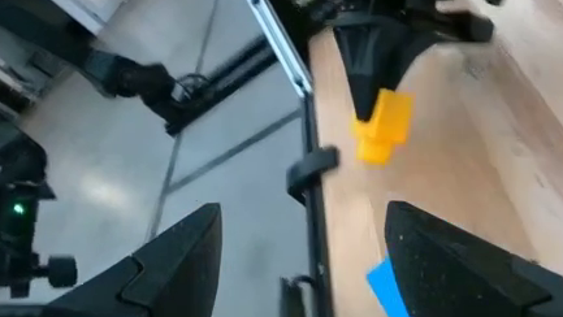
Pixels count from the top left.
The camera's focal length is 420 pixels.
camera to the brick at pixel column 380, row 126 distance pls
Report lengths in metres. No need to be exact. 0.32
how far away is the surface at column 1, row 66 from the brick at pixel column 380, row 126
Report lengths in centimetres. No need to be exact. 548
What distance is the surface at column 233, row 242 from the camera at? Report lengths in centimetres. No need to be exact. 181
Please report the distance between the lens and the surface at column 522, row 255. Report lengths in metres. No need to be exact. 0.25
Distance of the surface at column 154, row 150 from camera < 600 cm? yes
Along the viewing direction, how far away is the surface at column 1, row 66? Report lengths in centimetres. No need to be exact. 459
